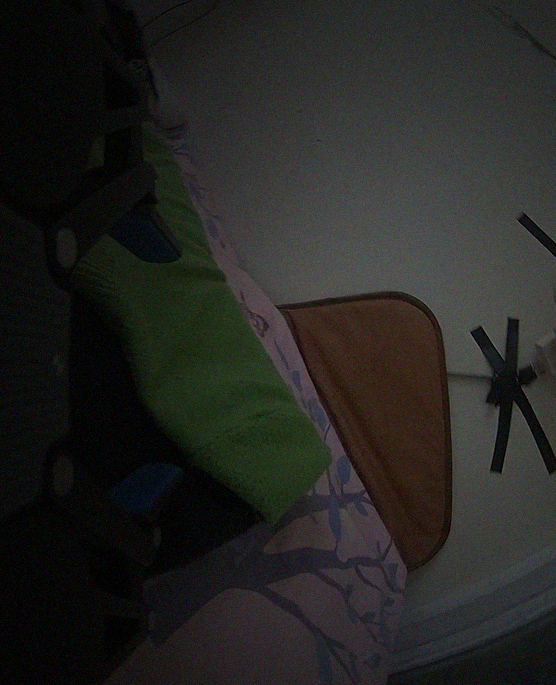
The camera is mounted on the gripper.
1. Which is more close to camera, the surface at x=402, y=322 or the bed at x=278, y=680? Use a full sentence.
In this photo, of the surface at x=402, y=322 and the bed at x=278, y=680, the one closer to the camera is the bed at x=278, y=680.
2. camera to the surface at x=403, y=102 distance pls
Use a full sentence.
The surface at x=403, y=102 appears at a camera distance of 52.6 cm.
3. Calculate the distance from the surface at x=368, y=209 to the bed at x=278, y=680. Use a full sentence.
The segment joining the surface at x=368, y=209 and the bed at x=278, y=680 has a length of 55.6 cm.
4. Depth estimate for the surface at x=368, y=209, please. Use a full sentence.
From where the picture was taken, the surface at x=368, y=209 is about 53.6 cm away.
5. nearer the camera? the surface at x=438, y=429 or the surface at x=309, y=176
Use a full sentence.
Between the surface at x=438, y=429 and the surface at x=309, y=176, the one more in the foreground is the surface at x=438, y=429.
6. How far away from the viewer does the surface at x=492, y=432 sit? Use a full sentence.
The z-distance from the camera to the surface at x=492, y=432 is 45.0 cm.
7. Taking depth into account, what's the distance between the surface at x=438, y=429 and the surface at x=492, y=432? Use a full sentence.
The distance separating the surface at x=438, y=429 and the surface at x=492, y=432 is roughly 7.9 cm.
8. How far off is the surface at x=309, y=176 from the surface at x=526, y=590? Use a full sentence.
The Euclidean distance from the surface at x=526, y=590 to the surface at x=309, y=176 measures 69.2 cm.
